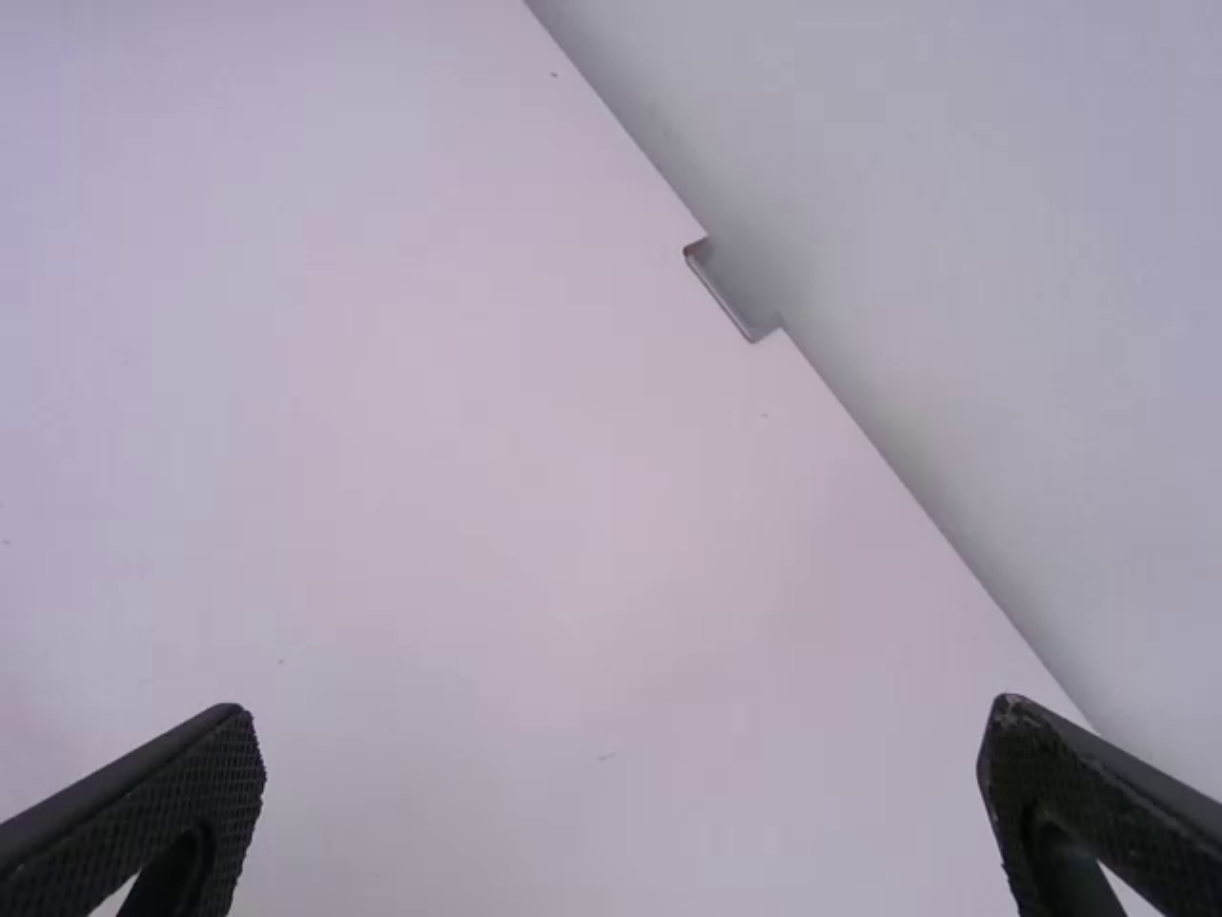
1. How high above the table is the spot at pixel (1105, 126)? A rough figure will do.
7 inches.
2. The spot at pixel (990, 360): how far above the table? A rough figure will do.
3 inches.
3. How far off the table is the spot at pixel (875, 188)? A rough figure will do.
3 inches.
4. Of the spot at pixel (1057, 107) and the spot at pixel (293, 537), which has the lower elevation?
The spot at pixel (293, 537).
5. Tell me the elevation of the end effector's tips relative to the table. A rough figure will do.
7 inches.
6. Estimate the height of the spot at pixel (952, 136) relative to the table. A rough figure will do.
5 inches.
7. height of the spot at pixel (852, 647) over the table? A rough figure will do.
0 inches.
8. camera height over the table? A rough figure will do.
10 inches.
